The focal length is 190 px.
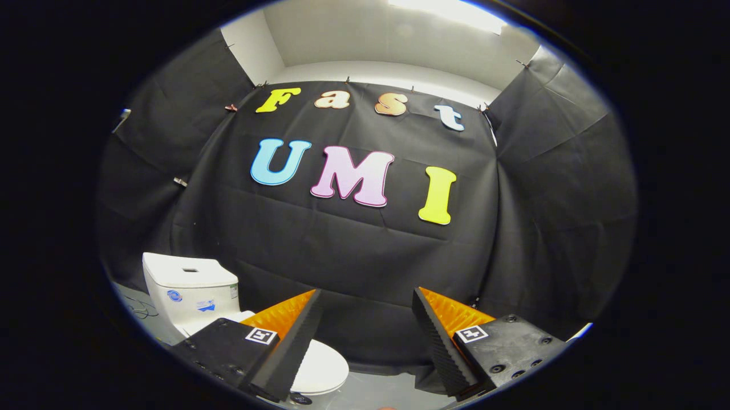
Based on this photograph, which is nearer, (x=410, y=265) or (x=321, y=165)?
(x=410, y=265)

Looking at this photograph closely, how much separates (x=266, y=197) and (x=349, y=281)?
0.60 metres

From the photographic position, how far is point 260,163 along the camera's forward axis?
86.8 cm

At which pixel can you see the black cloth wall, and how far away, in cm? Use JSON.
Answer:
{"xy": [354, 251], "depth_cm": 76.4}

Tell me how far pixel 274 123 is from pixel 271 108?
0.706 feet

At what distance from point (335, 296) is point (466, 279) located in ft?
2.02

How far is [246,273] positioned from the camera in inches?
27.76

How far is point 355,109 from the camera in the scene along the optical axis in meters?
0.99

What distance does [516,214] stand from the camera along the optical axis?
2.458 feet

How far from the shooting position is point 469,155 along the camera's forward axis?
95.0cm

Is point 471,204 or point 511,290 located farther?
point 471,204

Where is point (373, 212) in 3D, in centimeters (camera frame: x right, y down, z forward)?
(1.3, -0.3, 81.6)

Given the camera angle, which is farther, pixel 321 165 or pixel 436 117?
pixel 436 117

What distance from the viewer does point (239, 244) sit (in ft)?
2.45

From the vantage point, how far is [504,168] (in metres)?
0.90

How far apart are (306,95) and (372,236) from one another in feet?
3.91

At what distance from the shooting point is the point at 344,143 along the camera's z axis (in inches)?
36.01

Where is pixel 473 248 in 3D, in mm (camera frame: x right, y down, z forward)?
(499, 201, 801)
